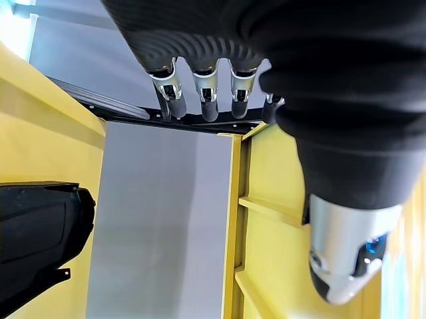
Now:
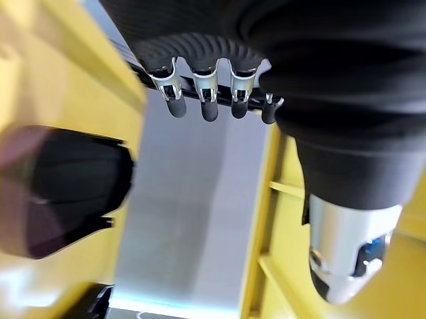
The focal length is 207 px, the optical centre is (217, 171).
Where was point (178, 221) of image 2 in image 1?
[153, 247]
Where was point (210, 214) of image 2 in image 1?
[185, 234]
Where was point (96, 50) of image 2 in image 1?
[42, 97]
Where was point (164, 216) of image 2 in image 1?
[138, 243]
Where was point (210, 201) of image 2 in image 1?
[184, 221]
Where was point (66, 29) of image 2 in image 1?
[7, 86]
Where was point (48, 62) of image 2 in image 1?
out of view
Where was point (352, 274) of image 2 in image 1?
on the gripper
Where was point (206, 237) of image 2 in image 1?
[185, 258]
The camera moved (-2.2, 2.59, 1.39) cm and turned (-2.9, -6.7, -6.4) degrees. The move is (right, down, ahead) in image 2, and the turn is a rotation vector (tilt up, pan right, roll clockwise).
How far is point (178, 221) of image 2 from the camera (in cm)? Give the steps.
Match in image 1: (153, 247)
Lens distortion: small
Without the rotation = (153, 247) rotated by (2.9, 6.7, 6.4) degrees = (172, 227)
Parallax in x = 172 - 178 = -6 px, too small to triangulate
Estimated depth: about 80.9 cm
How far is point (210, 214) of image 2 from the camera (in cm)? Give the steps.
Match in image 1: (185, 234)
Lens distortion: small
Without the rotation = (185, 234) rotated by (2.9, 6.7, 6.4) degrees = (204, 219)
Parallax in x = 204 - 210 = -6 px, too small to triangulate
Estimated depth: about 82.3 cm
